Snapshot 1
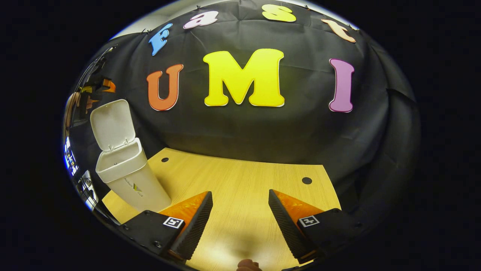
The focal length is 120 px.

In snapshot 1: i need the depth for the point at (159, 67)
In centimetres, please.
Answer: That's 49.5 cm.
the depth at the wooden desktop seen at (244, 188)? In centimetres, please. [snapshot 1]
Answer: The wooden desktop seen at (244, 188) sits about 49.4 cm away.
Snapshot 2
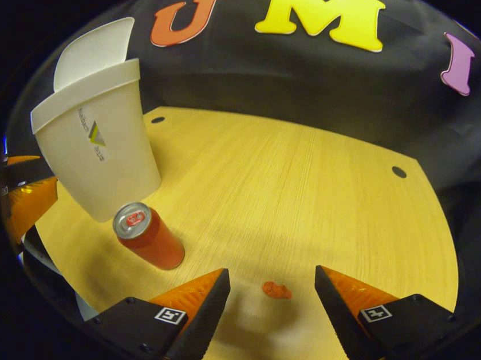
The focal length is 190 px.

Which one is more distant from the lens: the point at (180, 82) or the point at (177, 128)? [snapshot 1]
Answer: The point at (177, 128), it's more distant.
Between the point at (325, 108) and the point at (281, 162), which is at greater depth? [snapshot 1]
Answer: The point at (281, 162) is the farther one.
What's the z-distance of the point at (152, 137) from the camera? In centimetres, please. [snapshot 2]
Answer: It's 52.8 cm away.
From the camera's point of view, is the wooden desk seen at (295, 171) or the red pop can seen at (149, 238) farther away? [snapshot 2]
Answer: The wooden desk is further.
